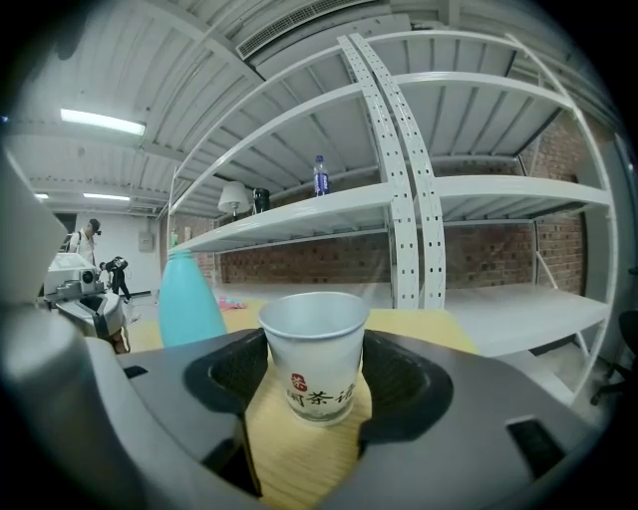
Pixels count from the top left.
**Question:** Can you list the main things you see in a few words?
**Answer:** Paper cup, teal bottle-like object, metal shelves, small lamp, bottle, brick wall

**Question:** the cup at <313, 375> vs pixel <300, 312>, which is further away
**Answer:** Pixel <300, 312>.

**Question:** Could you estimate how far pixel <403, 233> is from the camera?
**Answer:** 31.6 centimetres.

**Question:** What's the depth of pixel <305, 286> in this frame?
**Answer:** 109.6 centimetres.

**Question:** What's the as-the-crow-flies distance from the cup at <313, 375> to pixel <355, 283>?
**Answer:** 98.0 centimetres.

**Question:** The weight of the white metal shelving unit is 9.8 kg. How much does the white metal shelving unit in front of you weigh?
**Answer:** 9.8 kg

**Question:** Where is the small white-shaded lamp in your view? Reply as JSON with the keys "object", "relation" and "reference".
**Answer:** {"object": "white-shaded lamp", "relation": "on", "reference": "metal shelf"}

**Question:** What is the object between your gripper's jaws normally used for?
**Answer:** Holding drinks

